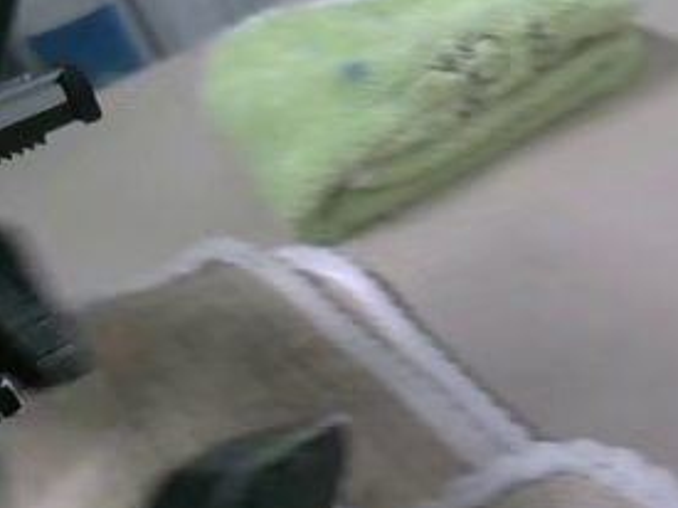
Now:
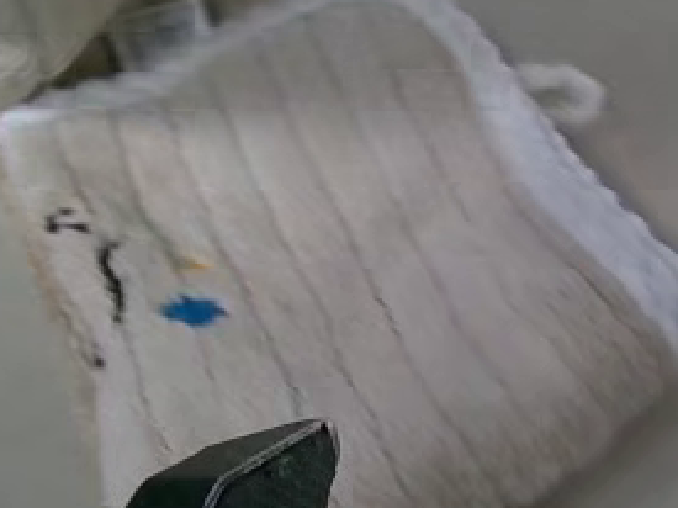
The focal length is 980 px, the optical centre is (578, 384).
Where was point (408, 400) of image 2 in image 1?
out of view
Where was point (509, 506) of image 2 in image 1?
out of view
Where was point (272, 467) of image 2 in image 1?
on the gripper
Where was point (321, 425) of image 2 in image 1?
on the gripper
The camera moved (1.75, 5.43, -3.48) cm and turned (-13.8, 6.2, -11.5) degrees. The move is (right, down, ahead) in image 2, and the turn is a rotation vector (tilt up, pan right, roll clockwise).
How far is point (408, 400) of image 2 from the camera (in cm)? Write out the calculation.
Match in image 1: out of view, so can't triangulate
Depth ≈ 18.2 cm
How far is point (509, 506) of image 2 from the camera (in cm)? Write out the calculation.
Match in image 1: out of view, so can't triangulate
Depth ≈ 17.2 cm
